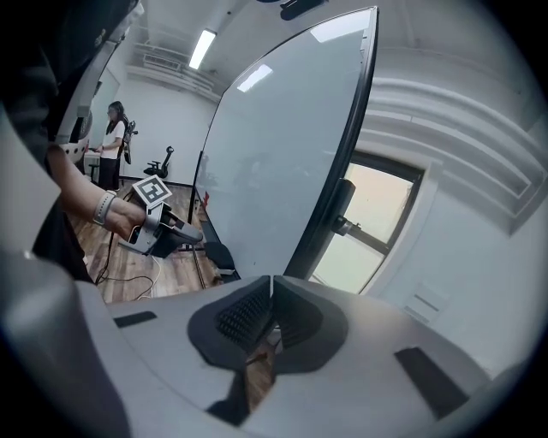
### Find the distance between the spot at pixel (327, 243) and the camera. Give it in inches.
6.9

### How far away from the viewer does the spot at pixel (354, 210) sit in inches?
56.6

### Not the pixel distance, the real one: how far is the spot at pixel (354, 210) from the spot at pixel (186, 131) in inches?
166.5

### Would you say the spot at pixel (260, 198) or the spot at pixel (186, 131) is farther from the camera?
spot at pixel (186, 131)

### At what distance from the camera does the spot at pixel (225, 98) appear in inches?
29.5

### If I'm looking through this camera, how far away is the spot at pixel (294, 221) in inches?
8.5

